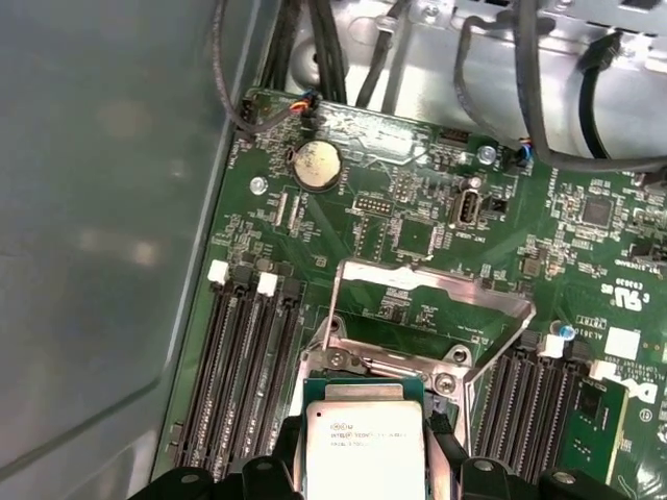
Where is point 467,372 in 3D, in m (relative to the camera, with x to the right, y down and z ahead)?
(0.056, 0.048, 0.169)

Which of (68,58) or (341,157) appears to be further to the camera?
(341,157)

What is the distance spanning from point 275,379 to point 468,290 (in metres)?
0.091

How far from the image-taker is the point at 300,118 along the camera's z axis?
173 mm

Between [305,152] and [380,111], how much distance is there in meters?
0.047

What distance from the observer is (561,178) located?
0.582 feet

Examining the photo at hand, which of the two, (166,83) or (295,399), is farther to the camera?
(295,399)

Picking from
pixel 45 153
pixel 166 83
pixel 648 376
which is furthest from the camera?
pixel 648 376

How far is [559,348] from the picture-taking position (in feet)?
0.514

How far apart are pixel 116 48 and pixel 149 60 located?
0.015 m

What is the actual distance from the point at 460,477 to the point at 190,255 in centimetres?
12.9

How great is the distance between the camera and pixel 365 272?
0.178m

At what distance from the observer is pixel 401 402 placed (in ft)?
0.457

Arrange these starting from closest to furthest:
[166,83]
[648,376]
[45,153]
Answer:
[45,153]
[166,83]
[648,376]

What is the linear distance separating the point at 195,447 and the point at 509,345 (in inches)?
5.59

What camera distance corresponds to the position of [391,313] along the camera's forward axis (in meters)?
0.178

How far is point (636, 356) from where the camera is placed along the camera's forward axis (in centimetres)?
17.3

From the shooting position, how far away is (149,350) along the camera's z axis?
155 mm

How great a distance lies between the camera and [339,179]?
0.181 m

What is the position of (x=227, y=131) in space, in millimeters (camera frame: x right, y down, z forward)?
(-45, -54, 178)

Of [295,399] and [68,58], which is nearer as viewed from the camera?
[68,58]

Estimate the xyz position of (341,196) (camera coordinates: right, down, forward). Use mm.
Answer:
(4, -26, 181)

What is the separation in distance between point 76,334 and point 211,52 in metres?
0.106
